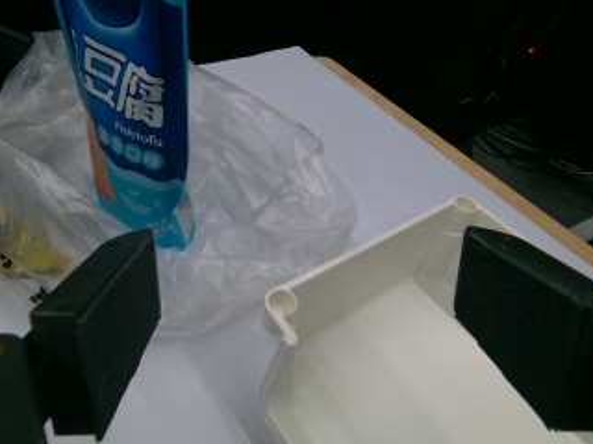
Which is the more distant of the spot at pixel (534, 202) and the blue snack pouch at (130, 111)?
=> The spot at pixel (534, 202).
What distance separates the spot at pixel (365, 252) from the camera?
=> 268 mm.
Estimate the true distance between the spot at pixel (534, 202) and the blue snack pouch at (130, 111).
=> 1687 mm.
Tell me how far into the scene the spot at pixel (141, 169) sits, measured from the camera.
=> 278 mm.
The spot at pixel (399, 393) — depth?
=> 285 mm.
